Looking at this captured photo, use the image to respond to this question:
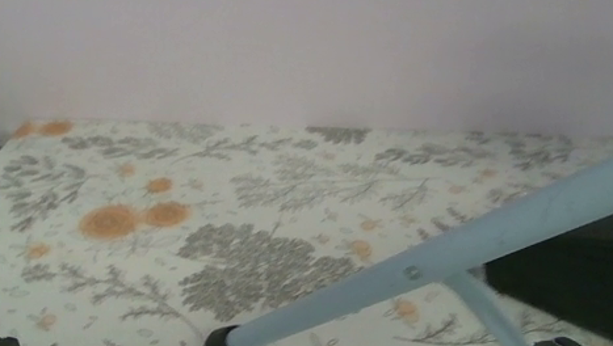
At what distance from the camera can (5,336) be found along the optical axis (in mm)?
309

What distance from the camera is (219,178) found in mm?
454

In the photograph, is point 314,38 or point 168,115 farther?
point 168,115

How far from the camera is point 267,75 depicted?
0.504 m

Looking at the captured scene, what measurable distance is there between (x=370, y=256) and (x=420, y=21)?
213 mm

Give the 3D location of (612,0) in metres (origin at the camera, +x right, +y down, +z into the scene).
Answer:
(0.248, -0.141, 0.476)

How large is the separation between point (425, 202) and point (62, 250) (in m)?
0.266

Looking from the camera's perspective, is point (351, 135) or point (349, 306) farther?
point (351, 135)

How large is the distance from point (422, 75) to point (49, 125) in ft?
1.126

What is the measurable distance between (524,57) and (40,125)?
0.439m

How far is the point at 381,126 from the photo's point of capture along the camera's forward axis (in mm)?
534

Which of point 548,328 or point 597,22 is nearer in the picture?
point 548,328

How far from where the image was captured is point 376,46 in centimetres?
49.3

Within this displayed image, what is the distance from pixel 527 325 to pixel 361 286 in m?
0.185

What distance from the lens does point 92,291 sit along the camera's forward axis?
0.342 m

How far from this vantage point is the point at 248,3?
46.8 centimetres

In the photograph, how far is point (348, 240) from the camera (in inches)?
15.66

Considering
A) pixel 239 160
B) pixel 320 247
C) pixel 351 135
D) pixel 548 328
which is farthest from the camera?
pixel 351 135

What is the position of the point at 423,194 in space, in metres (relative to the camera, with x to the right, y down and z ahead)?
(0.090, 0.017, 0.450)

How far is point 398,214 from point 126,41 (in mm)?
273

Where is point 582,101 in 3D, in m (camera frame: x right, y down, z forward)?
(0.246, -0.064, 0.526)

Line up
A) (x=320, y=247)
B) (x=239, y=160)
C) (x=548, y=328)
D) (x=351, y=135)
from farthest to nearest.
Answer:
(x=351, y=135) > (x=239, y=160) > (x=320, y=247) > (x=548, y=328)

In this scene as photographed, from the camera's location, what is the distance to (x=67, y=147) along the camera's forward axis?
1.578 feet
